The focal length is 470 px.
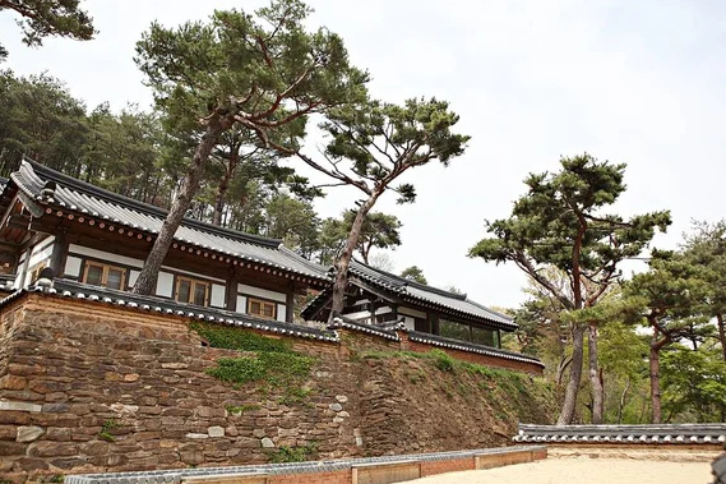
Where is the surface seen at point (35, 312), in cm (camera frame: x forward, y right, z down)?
(924, -640, 137)

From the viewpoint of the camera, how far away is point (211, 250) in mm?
15255

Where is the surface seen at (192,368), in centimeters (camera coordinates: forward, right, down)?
(1092, -396, 293)

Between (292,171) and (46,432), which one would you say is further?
(292,171)

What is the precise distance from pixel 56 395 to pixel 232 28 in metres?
9.98

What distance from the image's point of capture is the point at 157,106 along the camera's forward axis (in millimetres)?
15494

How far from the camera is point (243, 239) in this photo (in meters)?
21.1

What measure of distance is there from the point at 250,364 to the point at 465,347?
37.4 ft

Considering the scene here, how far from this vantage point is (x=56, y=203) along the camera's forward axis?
1225 centimetres

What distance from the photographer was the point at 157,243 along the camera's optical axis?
43.8ft

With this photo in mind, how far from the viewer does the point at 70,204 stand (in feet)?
41.5

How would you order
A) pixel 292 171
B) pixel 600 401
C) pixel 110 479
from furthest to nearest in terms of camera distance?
pixel 292 171 > pixel 600 401 > pixel 110 479

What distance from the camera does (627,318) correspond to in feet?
51.1

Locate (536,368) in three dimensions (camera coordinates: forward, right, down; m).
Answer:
(24.11, 8.96, 6.53)

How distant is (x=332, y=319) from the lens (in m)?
15.0

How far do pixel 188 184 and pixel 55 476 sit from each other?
8179 millimetres

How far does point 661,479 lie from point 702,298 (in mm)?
10035

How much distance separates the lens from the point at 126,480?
19.8 feet

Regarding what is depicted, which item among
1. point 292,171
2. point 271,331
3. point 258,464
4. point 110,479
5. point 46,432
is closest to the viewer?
point 110,479

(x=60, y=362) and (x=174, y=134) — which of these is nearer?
(x=60, y=362)

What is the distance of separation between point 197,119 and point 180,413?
8.74 meters

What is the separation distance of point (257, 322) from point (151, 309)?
284 cm

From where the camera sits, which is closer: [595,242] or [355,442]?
[355,442]
